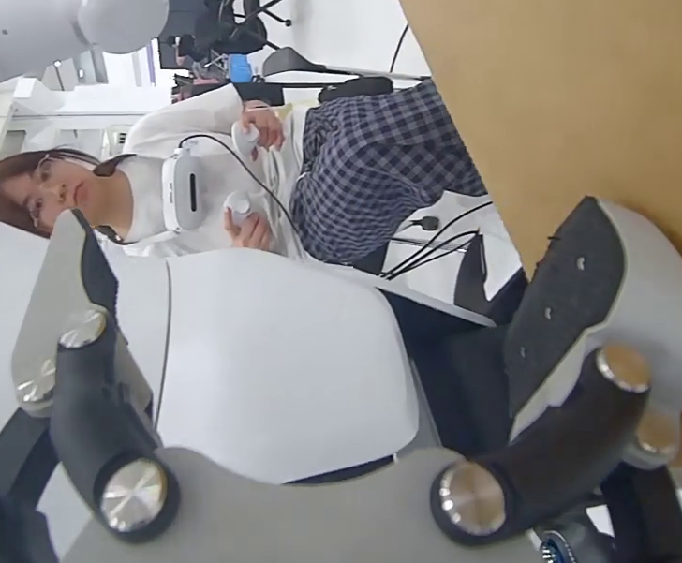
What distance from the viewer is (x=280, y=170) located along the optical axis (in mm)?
920

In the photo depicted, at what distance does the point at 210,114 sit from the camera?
93.7 cm

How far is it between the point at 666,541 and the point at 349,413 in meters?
0.257

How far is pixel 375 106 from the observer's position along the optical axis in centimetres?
68.9

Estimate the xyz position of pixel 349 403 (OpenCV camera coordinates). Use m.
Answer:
(0.003, 0.081, 0.327)

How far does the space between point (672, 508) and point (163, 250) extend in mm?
897

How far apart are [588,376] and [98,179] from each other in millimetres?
978

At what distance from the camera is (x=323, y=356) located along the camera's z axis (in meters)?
0.335

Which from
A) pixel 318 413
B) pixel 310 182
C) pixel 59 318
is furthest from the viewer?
pixel 310 182

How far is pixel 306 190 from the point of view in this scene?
32.91 inches

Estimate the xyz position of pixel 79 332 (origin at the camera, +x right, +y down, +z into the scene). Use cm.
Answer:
(-4.8, 0.9, 8.2)

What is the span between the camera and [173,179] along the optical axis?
85.0 centimetres

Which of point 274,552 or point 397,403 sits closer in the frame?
point 274,552

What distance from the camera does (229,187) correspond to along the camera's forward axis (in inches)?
35.82

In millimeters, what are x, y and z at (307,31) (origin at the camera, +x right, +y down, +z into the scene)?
(-243, -1676, 2744)

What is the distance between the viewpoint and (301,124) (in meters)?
0.919

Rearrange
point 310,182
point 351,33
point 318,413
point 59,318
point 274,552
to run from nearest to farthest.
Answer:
1. point 274,552
2. point 59,318
3. point 318,413
4. point 310,182
5. point 351,33

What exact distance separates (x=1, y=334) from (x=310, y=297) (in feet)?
0.657

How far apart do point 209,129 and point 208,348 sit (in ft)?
2.510

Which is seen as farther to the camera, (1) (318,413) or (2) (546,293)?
(1) (318,413)

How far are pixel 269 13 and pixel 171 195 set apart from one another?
9.482ft

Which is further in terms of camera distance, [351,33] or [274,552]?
[351,33]

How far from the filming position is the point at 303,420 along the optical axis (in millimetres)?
311
